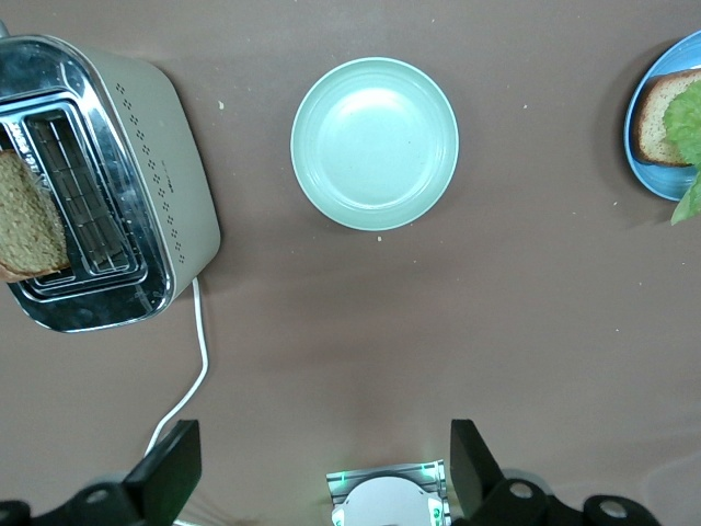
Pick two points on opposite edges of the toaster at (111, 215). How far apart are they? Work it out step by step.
Physical size ≈ 24.3 cm
Opposite edges: (101, 51), (118, 324)
Size in pixels = √((118 - 101)² + (324 - 51)²) = 274 px
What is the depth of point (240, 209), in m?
0.55
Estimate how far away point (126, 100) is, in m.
0.37
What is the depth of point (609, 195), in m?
0.55
